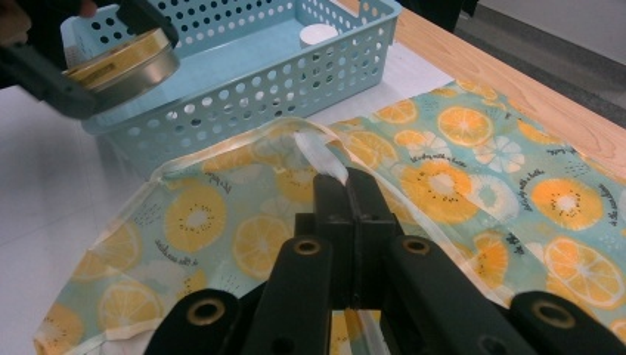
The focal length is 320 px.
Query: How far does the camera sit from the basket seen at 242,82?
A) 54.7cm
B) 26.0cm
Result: B
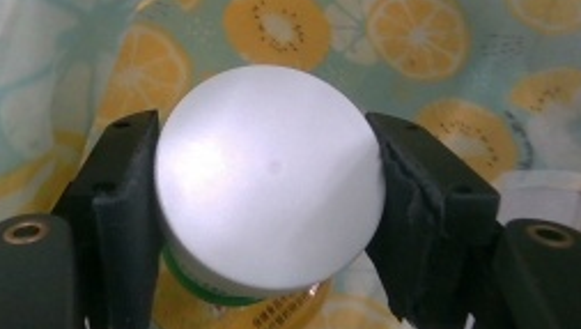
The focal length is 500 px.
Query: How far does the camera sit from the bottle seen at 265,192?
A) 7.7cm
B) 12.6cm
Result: A
